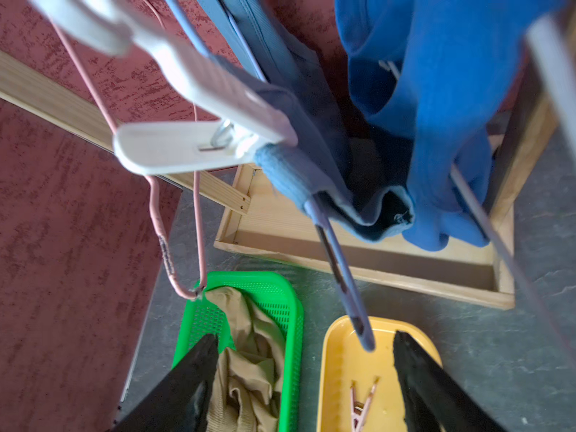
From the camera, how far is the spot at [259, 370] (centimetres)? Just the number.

41.2

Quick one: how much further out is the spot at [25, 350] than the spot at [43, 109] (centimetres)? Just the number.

26.2

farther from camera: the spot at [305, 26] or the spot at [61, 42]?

spot at [61, 42]

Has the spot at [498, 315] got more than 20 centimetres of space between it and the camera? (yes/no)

yes

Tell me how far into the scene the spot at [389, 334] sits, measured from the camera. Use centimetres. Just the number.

39.0

